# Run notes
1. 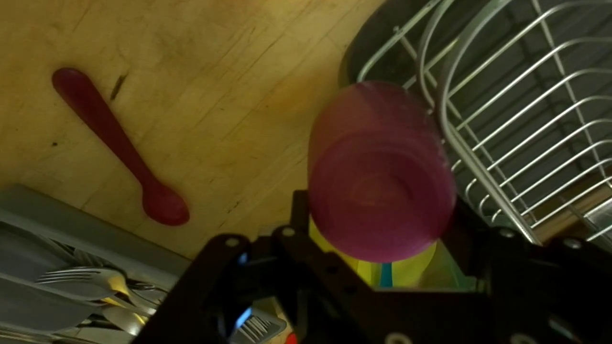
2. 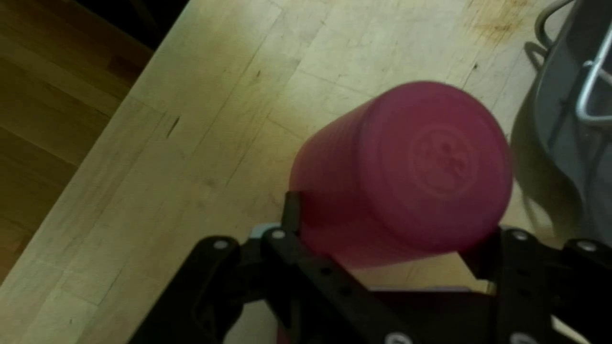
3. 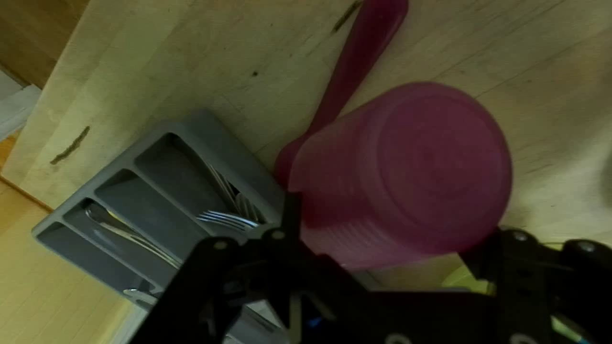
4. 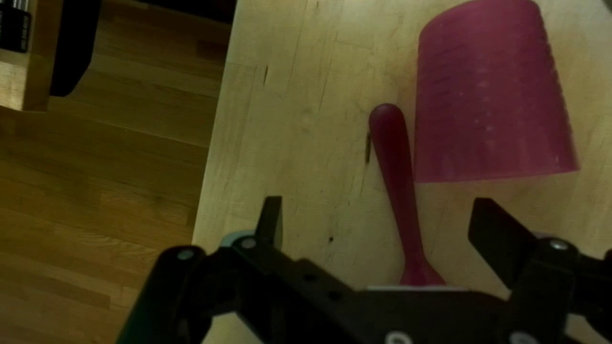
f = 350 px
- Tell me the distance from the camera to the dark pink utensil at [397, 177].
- 222 mm
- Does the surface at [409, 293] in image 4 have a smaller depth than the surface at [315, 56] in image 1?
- Yep
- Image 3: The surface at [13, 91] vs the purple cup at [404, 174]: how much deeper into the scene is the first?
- 1377 mm
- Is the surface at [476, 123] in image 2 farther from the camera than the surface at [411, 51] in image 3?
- Nope
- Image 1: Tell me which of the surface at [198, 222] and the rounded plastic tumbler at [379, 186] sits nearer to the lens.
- The rounded plastic tumbler at [379, 186]
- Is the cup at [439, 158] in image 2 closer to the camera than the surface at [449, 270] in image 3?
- Yep
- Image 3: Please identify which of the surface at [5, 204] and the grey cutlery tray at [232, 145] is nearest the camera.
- The grey cutlery tray at [232, 145]
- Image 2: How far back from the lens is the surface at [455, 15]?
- 217 mm
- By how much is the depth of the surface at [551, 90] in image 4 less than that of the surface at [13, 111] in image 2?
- 826 mm
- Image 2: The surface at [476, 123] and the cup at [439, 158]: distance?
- 20 mm
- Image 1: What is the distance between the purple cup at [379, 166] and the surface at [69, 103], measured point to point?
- 216 mm
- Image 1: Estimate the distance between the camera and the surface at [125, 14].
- 211 mm
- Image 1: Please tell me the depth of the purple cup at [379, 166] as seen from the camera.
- 137 mm
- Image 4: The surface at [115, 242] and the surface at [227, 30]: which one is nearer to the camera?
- The surface at [227, 30]
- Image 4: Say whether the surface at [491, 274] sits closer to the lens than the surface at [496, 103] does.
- Nope
